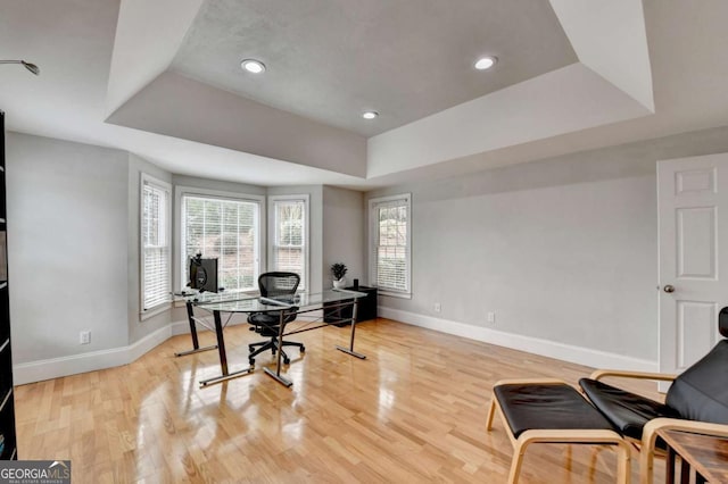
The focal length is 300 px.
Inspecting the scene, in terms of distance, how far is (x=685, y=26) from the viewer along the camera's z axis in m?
1.50

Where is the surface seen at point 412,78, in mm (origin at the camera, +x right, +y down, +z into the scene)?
(453, -1531, 2840)

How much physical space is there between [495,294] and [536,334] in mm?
660

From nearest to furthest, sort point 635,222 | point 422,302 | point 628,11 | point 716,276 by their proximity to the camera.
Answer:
point 628,11 → point 716,276 → point 635,222 → point 422,302

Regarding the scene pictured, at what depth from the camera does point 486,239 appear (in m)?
4.21

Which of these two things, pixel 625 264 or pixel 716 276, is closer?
pixel 716 276

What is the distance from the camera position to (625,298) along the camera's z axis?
3.15 m

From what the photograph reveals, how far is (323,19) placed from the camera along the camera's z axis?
2.06 meters

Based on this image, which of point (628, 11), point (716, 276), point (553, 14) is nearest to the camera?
point (628, 11)

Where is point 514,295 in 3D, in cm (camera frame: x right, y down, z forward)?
(195, 70, 392)

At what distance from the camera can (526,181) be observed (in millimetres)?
3842

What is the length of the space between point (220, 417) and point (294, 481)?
94 centimetres

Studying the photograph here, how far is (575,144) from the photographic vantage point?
3133 millimetres

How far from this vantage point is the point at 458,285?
14.7 ft

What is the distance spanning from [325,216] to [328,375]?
279cm

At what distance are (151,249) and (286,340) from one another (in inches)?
83.4

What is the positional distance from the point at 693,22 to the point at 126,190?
466 centimetres

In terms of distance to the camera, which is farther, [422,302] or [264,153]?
[422,302]

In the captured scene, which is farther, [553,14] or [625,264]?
[625,264]

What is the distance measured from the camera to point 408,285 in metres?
5.12

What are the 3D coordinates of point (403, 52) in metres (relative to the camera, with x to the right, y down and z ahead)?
(0.32, -1.53, 2.44)

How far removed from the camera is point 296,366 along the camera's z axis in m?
3.32

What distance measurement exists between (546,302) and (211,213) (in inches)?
193
